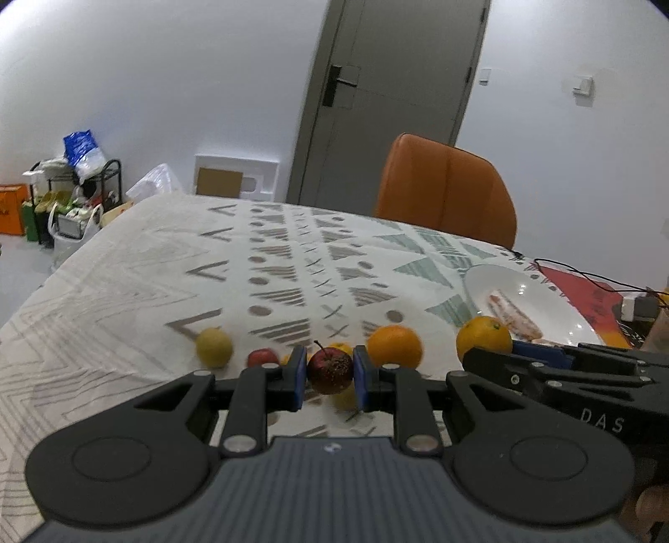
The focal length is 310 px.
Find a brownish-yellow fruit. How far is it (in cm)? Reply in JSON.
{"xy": [484, 332], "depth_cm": 16.6}
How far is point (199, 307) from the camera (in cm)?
23.5
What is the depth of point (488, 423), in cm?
6.2
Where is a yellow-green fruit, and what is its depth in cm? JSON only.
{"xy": [212, 343], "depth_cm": 19.1}
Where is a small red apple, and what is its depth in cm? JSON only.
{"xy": [330, 366], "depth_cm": 13.3}
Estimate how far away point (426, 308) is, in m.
0.31
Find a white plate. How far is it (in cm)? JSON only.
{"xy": [560, 323], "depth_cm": 32.3}
